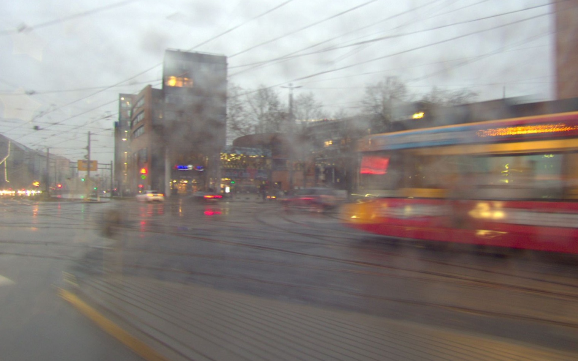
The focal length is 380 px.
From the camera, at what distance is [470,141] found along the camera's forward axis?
879 cm

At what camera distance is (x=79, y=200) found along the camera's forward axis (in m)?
51.0

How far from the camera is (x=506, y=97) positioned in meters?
8.60

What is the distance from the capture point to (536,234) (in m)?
7.86

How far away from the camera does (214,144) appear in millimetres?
59805

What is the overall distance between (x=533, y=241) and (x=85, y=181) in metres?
57.0

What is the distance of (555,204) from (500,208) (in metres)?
0.96

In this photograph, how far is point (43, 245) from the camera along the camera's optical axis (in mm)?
9548

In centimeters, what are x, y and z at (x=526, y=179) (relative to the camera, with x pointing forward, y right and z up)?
(803, 489, 1)

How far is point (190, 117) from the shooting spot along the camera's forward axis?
56942 mm

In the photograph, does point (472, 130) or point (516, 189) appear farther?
point (472, 130)

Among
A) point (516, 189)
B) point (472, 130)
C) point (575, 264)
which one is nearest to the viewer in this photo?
point (575, 264)

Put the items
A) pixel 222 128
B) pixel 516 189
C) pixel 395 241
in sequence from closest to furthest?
pixel 516 189 → pixel 395 241 → pixel 222 128

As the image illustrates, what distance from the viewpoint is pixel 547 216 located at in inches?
305

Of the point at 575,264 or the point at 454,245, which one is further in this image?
the point at 454,245

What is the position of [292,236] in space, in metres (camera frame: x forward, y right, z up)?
(11.66, 0.08, -1.67)

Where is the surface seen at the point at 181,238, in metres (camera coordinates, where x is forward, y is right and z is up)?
(11.11, -3.19, -1.67)

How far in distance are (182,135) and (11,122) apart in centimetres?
3378

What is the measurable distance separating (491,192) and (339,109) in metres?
73.4

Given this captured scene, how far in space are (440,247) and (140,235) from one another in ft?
28.7

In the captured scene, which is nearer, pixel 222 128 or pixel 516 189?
pixel 516 189

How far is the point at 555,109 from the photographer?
777cm

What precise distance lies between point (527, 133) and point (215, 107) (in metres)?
50.0
